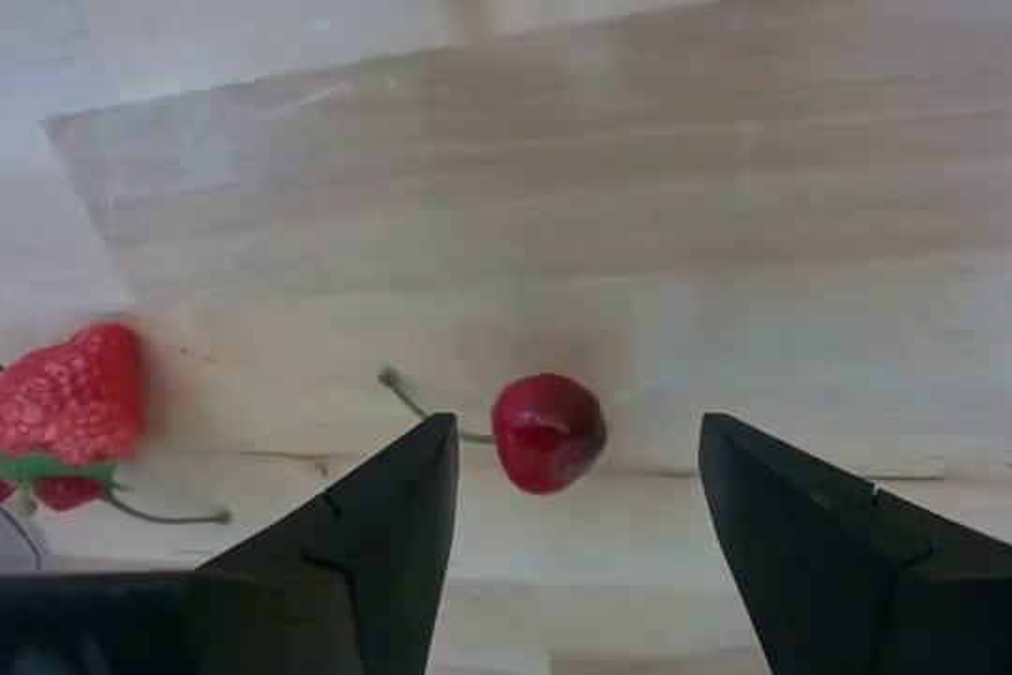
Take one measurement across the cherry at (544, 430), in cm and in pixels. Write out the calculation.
Actual size ≈ 2.3 cm
Edges: (505, 470), (587, 388)
Apparent size = √((587 − 505)² + (470 − 388)²) = 116 px
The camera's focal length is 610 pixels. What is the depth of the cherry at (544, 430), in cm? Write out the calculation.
Depth = focal length × actual size ÷ apparent size = 610 × 2.3 ÷ 116 = 12.1 cm
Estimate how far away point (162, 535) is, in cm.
19.0
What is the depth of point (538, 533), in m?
0.157
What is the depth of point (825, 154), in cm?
9.8
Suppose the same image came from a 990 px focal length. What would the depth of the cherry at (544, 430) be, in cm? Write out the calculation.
Depth = focal length × actual size ÷ apparent size = 990 × 2.3 ÷ 116 = 19.6 cm
